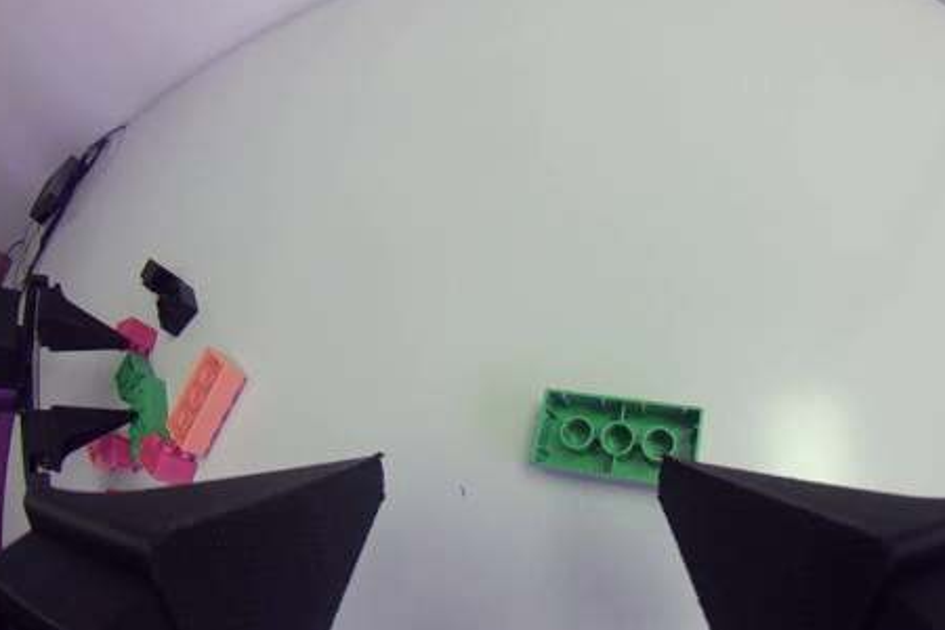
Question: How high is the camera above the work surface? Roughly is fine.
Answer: The camera is at 0.20 m.

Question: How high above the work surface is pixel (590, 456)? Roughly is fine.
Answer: Its height is 0.02 m.

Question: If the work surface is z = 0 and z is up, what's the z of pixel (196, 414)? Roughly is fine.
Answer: It's 0.02 m up.

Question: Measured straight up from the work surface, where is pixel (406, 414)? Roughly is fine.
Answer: It's 0.00 m up.

